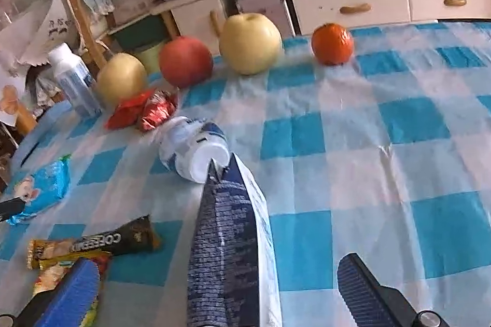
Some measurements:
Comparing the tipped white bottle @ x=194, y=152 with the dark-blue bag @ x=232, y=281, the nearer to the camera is the dark-blue bag.
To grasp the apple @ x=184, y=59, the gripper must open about 2.9 in.
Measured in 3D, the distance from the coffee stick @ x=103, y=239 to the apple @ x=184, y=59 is 10.1 in.
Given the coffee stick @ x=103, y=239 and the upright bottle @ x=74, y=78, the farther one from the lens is the upright bottle.
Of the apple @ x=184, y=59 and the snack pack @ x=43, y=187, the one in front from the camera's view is the snack pack.
